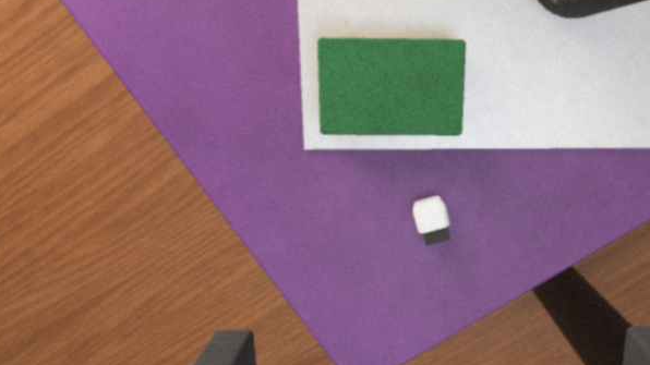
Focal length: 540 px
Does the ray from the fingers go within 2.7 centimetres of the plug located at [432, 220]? no
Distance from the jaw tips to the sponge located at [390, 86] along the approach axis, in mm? About 225 millimetres along the axis.
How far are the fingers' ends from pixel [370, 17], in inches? Roughly 10.9 inches.
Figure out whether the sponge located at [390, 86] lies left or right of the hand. I'm going with left.
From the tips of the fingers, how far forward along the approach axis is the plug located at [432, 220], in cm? Approximately 24.3 centimetres.
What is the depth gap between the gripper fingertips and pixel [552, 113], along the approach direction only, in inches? Still 10.2 inches.
